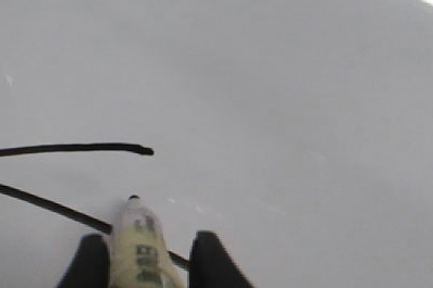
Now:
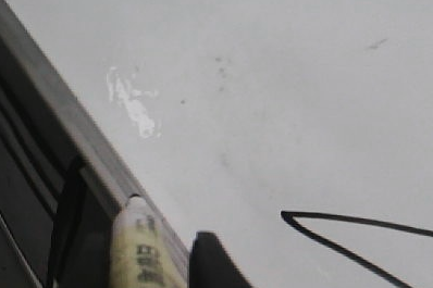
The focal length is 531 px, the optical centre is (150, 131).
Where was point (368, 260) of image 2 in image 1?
[41, 196]
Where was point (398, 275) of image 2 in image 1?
[75, 206]
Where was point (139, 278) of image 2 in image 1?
on the gripper
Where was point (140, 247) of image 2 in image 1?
on the gripper
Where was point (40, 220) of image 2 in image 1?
out of view
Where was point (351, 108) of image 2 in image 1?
out of view
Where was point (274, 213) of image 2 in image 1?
out of view
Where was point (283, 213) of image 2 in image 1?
out of view
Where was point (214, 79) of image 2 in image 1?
out of view
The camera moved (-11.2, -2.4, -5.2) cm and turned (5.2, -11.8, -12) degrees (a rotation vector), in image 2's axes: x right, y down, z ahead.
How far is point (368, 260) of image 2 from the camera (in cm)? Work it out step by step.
Match in image 1: (41, 196)
Lens distortion: small
Without the rotation = (41, 196) rotated by (-5.2, 11.8, 12) degrees = (134, 231)
Parallax in x = 134 − 368 = -234 px
Pixels from centre = 134 − 150 = -16 px
Depth = (focal length × move right − pixels from centre × move ahead) ÷ parallax = (531 × (-11.2) − (-16) × (-5.2)) ÷ (-234) = (-5947.2 − 83.2) ÷ (-234) = -6030.4 ÷ (-234) = 25.8 cm
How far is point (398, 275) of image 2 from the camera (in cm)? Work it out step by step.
Match in image 1: (75, 206)
Lens distortion: small
Without the rotation = (75, 206) rotated by (-5.2, 11.8, 12) degrees = (165, 249)
Parallax in x = 165 − 398 = -233 px
Pixels from centre = 165 − 150 = 15 px
Depth = (focal length × move right − pixels from centre × move ahead) ÷ parallax = (531 × (-11.2) − 15 × (-5.2)) ÷ (-233) = (-5947.2 − (-78)) ÷ (-233) = -5869.2 ÷ (-233) = 25.2 cm
